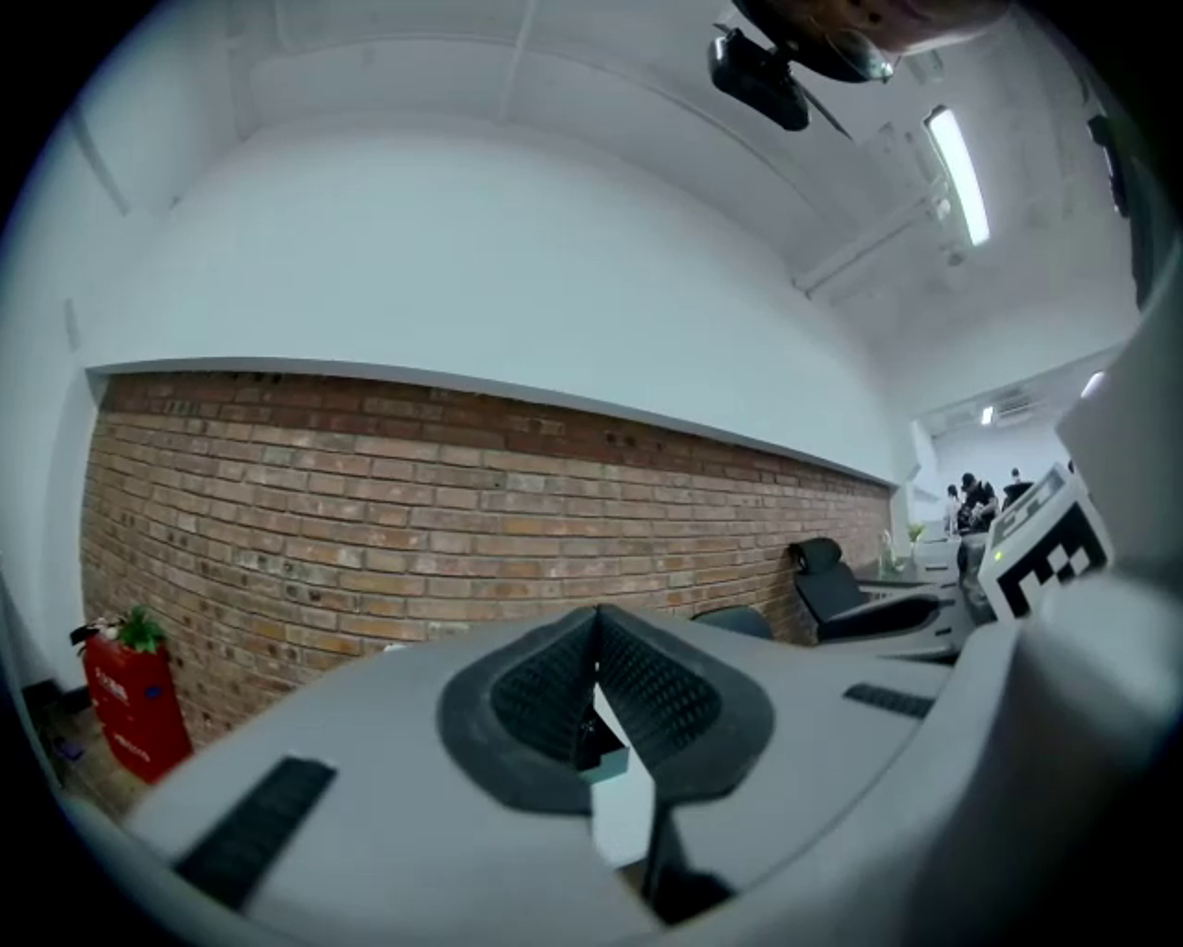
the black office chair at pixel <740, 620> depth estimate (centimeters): 87.7
